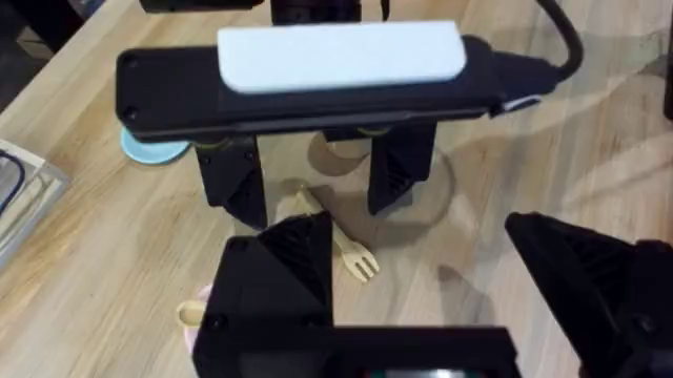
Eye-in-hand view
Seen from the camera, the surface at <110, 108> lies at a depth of 17.4in.
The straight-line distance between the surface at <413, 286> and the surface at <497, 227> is 4.1in.
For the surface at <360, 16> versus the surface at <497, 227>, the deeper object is the surface at <497, 227>.
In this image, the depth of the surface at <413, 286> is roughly 13.8in.
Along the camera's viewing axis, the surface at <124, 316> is 13.5in out.
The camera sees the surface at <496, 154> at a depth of 16.0in.
